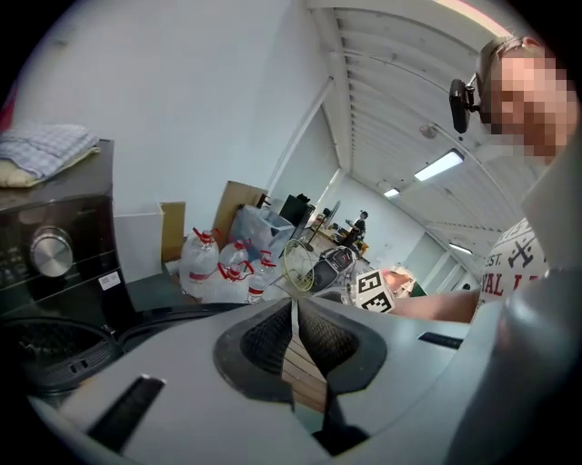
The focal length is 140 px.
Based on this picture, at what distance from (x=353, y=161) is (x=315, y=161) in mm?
2243

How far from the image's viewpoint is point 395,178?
3112 mm

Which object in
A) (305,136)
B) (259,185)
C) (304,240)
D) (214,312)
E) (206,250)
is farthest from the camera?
(304,240)

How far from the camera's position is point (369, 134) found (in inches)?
85.36

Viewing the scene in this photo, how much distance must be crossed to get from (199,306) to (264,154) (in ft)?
4.54

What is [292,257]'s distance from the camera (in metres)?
2.54

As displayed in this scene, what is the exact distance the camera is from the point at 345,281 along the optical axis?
177.9cm

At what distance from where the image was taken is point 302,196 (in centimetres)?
220.8

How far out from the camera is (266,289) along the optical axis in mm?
1537

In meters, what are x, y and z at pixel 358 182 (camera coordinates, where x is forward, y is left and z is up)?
(4.848, -2.574, 1.894)

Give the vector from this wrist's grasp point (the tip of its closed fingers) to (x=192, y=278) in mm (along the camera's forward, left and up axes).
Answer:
(676, 685, -270)

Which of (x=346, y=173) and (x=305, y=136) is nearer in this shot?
(x=305, y=136)

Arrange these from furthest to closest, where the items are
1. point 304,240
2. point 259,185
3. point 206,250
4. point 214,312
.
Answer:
point 304,240 → point 259,185 → point 206,250 → point 214,312

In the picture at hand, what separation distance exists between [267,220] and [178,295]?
1.19 meters

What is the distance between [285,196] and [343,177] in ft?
11.06

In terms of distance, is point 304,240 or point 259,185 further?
point 304,240

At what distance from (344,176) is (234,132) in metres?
4.66

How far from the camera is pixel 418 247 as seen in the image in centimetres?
410.2

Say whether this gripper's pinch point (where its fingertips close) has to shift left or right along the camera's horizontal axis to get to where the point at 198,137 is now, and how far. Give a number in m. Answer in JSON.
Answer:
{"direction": "left", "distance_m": 0.596}

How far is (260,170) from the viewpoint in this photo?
53.00 inches

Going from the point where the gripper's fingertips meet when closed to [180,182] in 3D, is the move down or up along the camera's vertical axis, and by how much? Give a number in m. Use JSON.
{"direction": "up", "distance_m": 0.380}

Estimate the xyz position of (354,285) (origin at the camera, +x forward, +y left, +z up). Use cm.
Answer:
(27.7, -13.7, -12.2)

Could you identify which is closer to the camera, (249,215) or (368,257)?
(249,215)

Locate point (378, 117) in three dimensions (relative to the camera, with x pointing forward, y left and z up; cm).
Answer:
(156.7, -135.5, 178.0)

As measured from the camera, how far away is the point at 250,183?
133.4 centimetres

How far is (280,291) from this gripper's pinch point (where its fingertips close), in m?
1.69

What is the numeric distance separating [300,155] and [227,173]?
1352 millimetres
